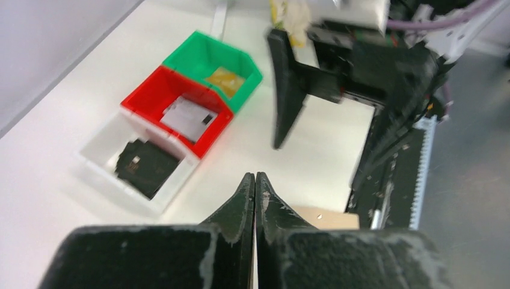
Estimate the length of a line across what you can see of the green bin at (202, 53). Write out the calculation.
True span ≈ 18.5 cm
Edge pixels: (182, 44), (252, 91)
Span in pixels = √((252 − 182)² + (91 − 44)²) = 84 px
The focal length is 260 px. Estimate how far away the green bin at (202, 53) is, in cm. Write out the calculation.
Depth = focal length × true span ÷ span in pixels = 260 × 18.5 ÷ 84 = 57.3 cm
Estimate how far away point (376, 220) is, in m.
0.478
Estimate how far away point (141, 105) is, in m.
0.526
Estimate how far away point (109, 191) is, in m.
0.493
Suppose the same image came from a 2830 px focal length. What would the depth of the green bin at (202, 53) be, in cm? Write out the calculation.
Depth = focal length × true span ÷ span in pixels = 2830 × 18.5 ÷ 84 = 623.3 cm
